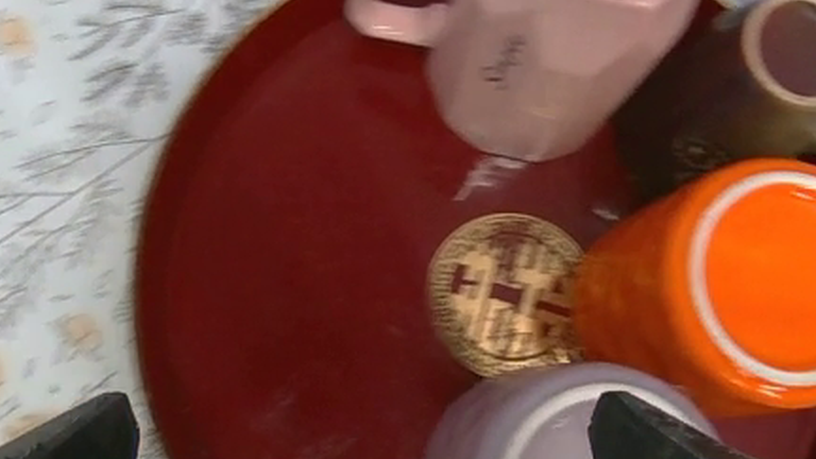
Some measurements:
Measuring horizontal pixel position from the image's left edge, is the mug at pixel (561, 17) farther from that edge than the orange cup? no
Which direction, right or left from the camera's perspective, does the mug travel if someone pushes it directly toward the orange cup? right
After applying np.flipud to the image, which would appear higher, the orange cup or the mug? the orange cup
